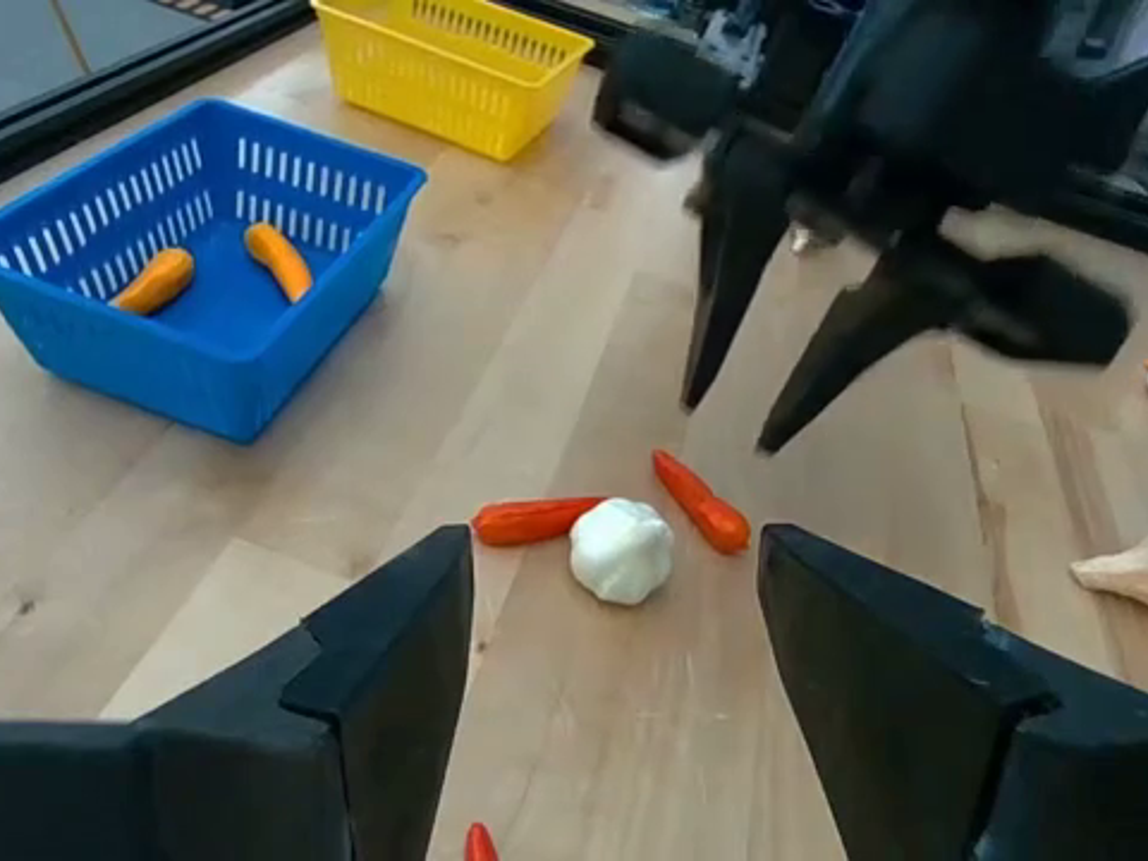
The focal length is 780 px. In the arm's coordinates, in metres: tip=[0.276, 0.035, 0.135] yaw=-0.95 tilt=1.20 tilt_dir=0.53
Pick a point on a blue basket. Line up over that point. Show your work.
Blue basket: pixel (197, 264)
Going straight down, the gripper lands: below the image
Offset right in the image ≈ -0.146 m
Offset up in the image ≈ 0.247 m
Image right, in the arm's axes = (cos(yaw), sin(yaw)) = (cos(-0.95), sin(-0.95)) = (0.582, -0.813)
Image up, in the arm's axes = (-sin(yaw), cos(yaw)) = (0.813, 0.582)
Move = offset right * image right + offset up * image up = -0.146 * (0.582, -0.813) + 0.247 * (0.813, 0.582) = (0.116, 0.262) m
Target = tip + move = (0.276, 0.035) + (0.116, 0.262) = (0.392, 0.297) m
Length of the move = sqrt(0.116^2 + 0.262^2) = 0.287 m
Lined up already (within 0.02 m)? 0.287 >= 0.02, so no
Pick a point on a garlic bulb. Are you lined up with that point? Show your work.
Garlic bulb: pixel (618, 548)
Going straight down, the gripper lands: below the image
Offset right in the image ≈ 0.039 m
Offset up in the image ≈ 0.103 m
Image right, in the arm's axes = (cos(yaw), sin(yaw)) = (cos(-0.95), sin(-0.95)) = (0.582, -0.813)
Image up, in the arm's axes = (-sin(yaw), cos(yaw)) = (0.813, 0.582)
Move = offset right * image right + offset up * image up = 0.039 * (0.582, -0.813) + 0.103 * (0.813, 0.582) = (0.106, 0.028) m
Target = tip + move = (0.276, 0.035) + (0.106, 0.028) = (0.382, 0.063) m
Length of the move = sqrt(0.106^2 + 0.028^2) = 0.110 m
Lined up (within 0.02 m)? 0.110 >= 0.02, so no
